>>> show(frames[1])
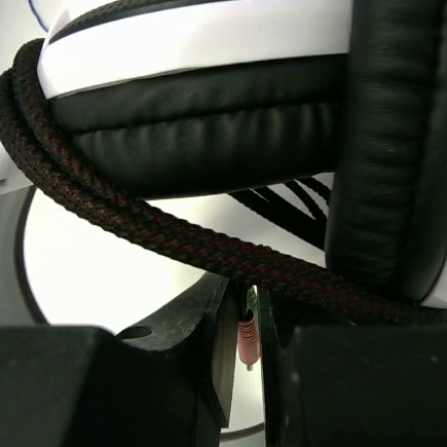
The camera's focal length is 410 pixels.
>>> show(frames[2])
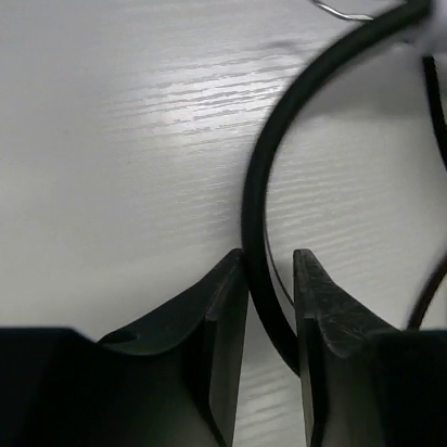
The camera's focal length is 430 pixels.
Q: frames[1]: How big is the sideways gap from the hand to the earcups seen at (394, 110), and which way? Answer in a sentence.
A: The off-center distance of the earcups seen at (394, 110) from the gripper centerline is 0.028 m right.
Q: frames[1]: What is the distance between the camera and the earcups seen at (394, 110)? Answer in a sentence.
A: The distance between the lens and the earcups seen at (394, 110) is 0.069 m.
